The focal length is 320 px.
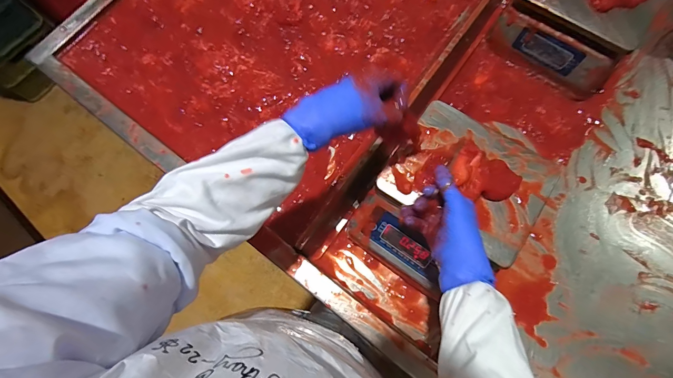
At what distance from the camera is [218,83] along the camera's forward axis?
66.2cm

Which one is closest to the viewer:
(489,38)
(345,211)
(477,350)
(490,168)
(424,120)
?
(477,350)

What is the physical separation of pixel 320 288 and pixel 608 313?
47.4 centimetres

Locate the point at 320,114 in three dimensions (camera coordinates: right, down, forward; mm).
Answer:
(-18, -81, 351)

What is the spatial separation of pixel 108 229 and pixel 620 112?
862 millimetres

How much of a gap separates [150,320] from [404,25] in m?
0.710

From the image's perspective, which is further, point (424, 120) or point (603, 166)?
point (603, 166)

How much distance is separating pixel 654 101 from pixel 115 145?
192.4cm

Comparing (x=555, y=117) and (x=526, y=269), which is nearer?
(x=526, y=269)

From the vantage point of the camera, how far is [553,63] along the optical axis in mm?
633

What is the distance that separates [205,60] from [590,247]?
821 mm

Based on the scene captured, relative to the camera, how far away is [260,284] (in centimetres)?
130.1

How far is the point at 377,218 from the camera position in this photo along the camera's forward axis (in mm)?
525

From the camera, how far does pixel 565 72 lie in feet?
2.065

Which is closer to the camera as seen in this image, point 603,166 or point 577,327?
point 577,327

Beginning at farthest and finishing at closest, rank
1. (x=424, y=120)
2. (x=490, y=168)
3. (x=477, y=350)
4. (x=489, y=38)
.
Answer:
(x=489, y=38) > (x=424, y=120) > (x=490, y=168) > (x=477, y=350)

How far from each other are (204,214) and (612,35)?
719 mm

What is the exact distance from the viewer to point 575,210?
58.8cm

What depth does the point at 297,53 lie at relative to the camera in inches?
27.03

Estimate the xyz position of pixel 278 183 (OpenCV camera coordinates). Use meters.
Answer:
(-0.064, -0.006, 0.357)

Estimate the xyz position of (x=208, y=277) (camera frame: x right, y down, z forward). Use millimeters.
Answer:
(-523, 361, 1318)

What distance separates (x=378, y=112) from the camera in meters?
0.375

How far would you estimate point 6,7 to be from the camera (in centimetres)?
131.3
